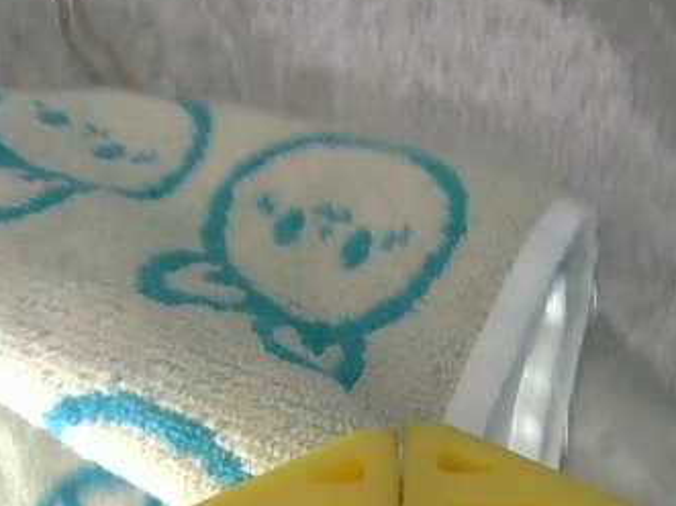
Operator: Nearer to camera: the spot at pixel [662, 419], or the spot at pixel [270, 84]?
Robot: The spot at pixel [662, 419]
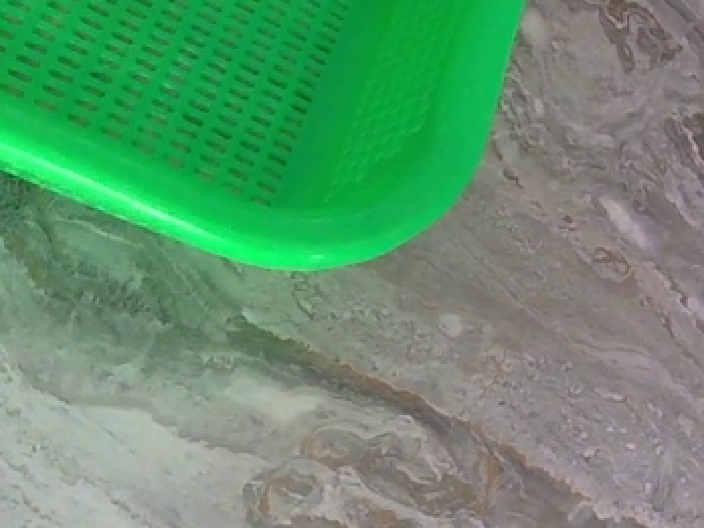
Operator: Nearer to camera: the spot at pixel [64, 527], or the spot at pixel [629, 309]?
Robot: The spot at pixel [64, 527]
